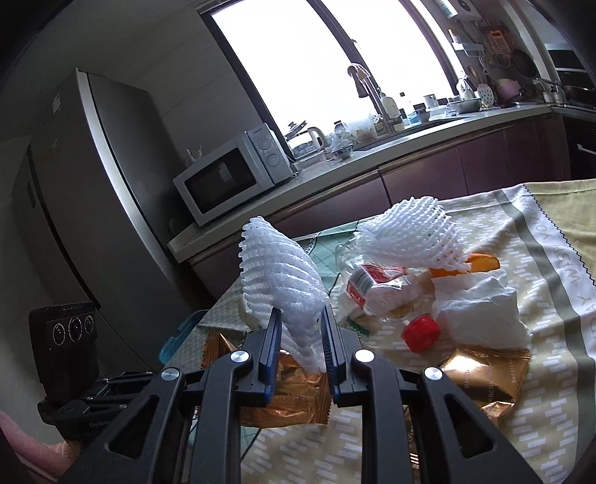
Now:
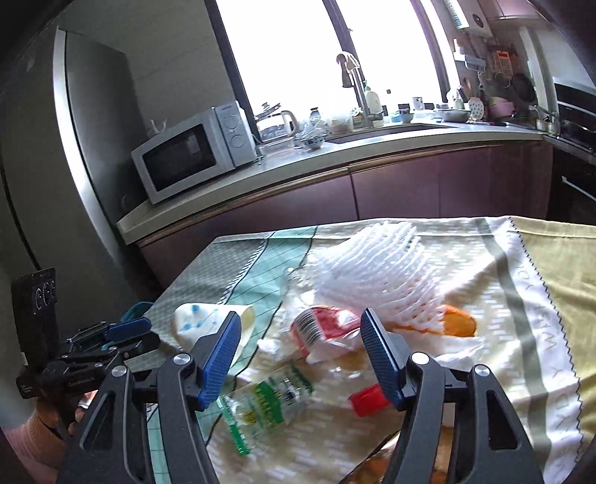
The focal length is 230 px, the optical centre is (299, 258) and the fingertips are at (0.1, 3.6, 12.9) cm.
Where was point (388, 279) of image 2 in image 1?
[419, 235]
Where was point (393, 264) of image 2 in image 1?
[421, 223]
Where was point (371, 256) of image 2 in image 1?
[403, 220]
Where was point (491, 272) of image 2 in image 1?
[511, 230]
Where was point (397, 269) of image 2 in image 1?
[425, 227]
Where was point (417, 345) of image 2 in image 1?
[452, 285]
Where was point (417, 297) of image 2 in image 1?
[444, 244]
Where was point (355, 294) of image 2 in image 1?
[395, 250]
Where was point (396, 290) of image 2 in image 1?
[426, 241]
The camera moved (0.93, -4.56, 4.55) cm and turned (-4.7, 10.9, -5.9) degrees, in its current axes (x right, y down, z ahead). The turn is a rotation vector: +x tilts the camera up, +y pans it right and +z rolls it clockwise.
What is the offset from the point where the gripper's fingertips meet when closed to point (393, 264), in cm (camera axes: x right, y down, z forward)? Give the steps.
In image 1: (421, 223)
Lens distortion: too large to triangulate
Estimated depth ≈ 17.3 cm
Right of the camera ≈ 7.5 cm
Down from the camera ≈ 0.5 cm
Offset = (right, down, depth) − fingertips = (7.5, 0.5, 17.3) − (0.1, 3.6, 12.9) = (7.4, -3.1, 4.4) cm
Between the fingers? no
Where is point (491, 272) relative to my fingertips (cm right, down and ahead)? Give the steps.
In image 1: (511, 230)
Lens distortion: too large to triangulate
Estimated depth ≈ 20.1 cm
Right of the camera ≈ 22.8 cm
Down from the camera ≈ 1.7 cm
Offset = (right, down, depth) − fingertips = (22.8, 1.7, 20.1) − (0.1, 3.6, 12.9) = (22.7, -1.9, 7.2) cm
Between the fingers? no
